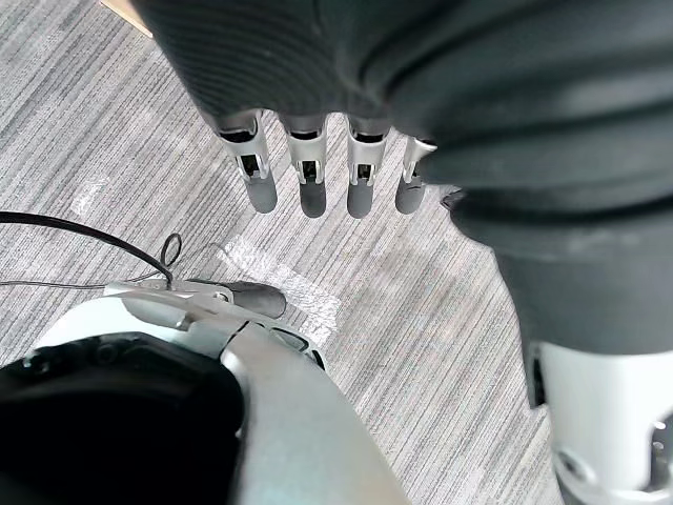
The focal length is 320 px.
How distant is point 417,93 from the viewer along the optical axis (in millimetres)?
54

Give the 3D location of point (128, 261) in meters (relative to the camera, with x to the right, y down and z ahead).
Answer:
(-0.386, -0.002, 0.567)

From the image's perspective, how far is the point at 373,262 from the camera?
24.21 inches

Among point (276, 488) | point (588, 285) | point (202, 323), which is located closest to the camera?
point (588, 285)

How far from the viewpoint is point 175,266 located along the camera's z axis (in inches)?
22.81

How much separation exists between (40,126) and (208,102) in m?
0.678

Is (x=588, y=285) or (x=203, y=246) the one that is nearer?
(x=588, y=285)

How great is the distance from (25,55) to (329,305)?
67.0cm

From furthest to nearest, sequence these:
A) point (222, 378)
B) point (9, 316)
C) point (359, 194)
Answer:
1. point (9, 316)
2. point (359, 194)
3. point (222, 378)

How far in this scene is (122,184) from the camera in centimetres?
55.9

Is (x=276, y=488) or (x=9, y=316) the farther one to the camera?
(x=9, y=316)

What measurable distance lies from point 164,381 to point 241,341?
27mm

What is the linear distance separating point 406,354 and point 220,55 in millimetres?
628

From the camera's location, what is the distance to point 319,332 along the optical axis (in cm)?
60.4

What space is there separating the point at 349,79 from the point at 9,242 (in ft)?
2.415

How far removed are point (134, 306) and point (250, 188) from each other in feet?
0.244

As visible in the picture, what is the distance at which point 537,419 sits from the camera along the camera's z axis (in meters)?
0.705

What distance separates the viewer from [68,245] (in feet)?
1.803

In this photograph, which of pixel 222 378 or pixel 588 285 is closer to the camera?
pixel 588 285

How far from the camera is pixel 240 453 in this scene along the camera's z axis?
0.266ft

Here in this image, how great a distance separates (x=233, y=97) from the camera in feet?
0.269

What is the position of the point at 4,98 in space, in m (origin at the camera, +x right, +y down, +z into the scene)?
(-0.570, -0.273, 0.520)

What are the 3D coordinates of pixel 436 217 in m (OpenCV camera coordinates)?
(0.180, -0.090, 0.634)
